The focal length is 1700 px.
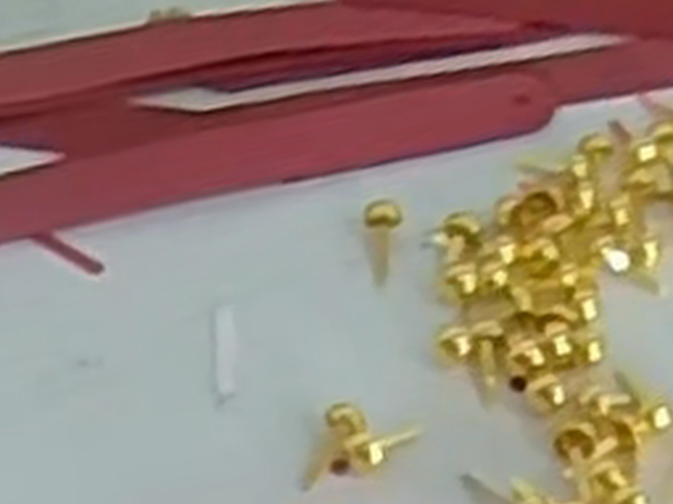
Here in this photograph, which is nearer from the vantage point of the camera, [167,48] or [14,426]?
[14,426]

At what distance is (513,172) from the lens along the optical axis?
1.099 ft

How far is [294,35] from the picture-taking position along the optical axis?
1.155 ft

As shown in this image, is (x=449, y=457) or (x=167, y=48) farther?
(x=167, y=48)

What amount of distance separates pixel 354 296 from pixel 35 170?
0.069 metres

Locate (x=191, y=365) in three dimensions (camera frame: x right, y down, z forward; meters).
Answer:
(-0.026, 0.020, 0.303)

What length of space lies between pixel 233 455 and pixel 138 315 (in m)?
0.035

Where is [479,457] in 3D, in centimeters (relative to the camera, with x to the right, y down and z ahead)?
(2.5, 3.6, 29.4)

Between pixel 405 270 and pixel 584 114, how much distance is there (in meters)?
0.058

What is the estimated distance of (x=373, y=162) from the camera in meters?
0.335

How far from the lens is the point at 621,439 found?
0.296 metres

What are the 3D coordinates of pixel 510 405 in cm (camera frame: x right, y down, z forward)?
(3.1, 2.7, 30.0)

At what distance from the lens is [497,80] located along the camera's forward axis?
35.2cm

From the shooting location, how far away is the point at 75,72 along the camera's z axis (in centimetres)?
34.4

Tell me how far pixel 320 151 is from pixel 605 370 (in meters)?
0.072

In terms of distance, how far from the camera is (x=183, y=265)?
317 mm

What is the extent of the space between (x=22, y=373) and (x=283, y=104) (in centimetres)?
8.2

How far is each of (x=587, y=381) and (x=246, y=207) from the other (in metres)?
0.073

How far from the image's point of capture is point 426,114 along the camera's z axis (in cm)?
34.4

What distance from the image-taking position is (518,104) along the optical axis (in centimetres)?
34.9
